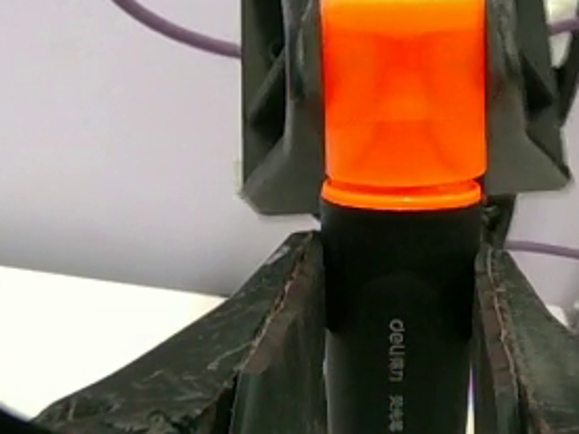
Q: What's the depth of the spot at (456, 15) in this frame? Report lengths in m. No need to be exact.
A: 0.12m
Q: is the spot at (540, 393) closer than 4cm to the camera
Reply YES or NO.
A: NO
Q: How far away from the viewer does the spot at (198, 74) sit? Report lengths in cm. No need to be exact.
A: 75cm
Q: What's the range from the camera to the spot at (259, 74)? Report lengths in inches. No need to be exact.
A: 8in
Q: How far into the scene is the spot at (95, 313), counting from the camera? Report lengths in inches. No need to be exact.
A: 30in
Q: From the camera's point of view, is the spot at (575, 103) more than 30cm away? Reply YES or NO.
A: YES
